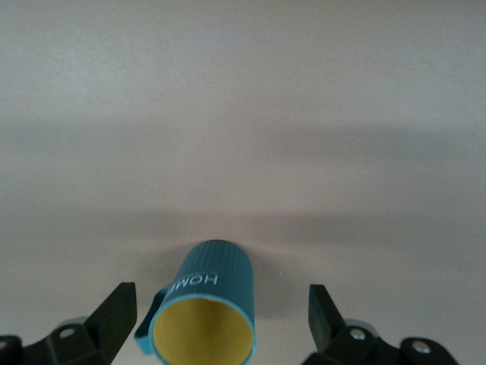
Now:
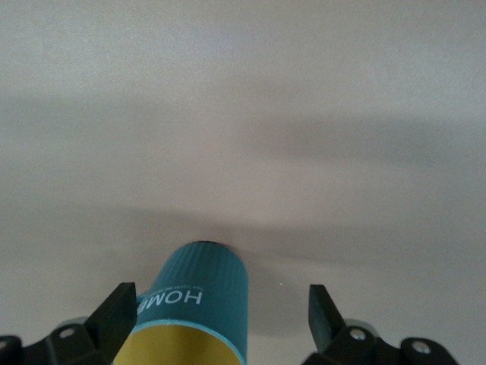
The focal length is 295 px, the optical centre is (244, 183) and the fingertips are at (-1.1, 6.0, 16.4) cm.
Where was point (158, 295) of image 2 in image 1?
[183, 279]
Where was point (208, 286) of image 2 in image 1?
[221, 272]
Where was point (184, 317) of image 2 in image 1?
[206, 292]
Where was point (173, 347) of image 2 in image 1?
[199, 318]
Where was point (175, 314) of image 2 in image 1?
[199, 290]
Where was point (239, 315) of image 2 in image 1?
[247, 293]
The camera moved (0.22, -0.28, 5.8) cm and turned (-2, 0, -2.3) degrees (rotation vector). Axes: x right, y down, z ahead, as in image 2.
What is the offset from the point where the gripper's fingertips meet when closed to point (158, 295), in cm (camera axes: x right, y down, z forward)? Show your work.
In image 1: (183, 279)
Lens distortion: small
With the camera's turn undone = (183, 279) rotated by (2, 0, 2.3) degrees = (180, 265)
Shift in y = 265 - 295 = -30 px
Pixels from centre = 265 - 183 = 82 px
Depth = (focal length * move down - pixels from centre * move ahead) / shift = (295 * (-0.28) - 82 * 5.8) / (-30) = (-82.6 - 475.6) / (-30) = -558.2 / (-30) = 18.6 cm
Right of the camera = (x - centre x) * depth / focal length = (158 - 244) * 18.6 / 295 = -5.4 cm
Down from the camera = (y - centre y) * depth / focal length = (295 - 183) * 18.6 / 295 = 7.1 cm
From the fingertips = (right, down, depth) - fingertips = (-5.4, 7.1, 18.6) - (-1.1, 6.0, 16.4) = (-4.3, 1.1, 2.2) cm
Between the fingers? no
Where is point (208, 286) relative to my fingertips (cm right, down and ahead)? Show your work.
In image 1: (221, 272)
Lens distortion: small
With the camera's turn undone = (221, 272) rotated by (2, 0, 2.3) degrees = (218, 260)
Shift in y = 260 - 286 = -26 px
Pixels from centre = 260 - 183 = 77 px
Depth = (focal length * move down - pixels from centre * move ahead) / shift = (295 * (-0.28) - 77 * 5.8) / (-26) = (-82.6 - 446.6) / (-26) = -529.2 / (-26) = 20.4 cm
Right of the camera = (x - centre x) * depth / focal length = (208 - 244) * 20.4 / 295 = -2.5 cm
Down from the camera = (y - centre y) * depth / focal length = (286 - 183) * 20.4 / 295 = 7.1 cm
From the fingertips = (right, down, depth) - fingertips = (-2.5, 7.1, 20.4) - (-1.1, 6.0, 16.4) = (-1.4, 1.1, 4.0) cm
Between the fingers? no
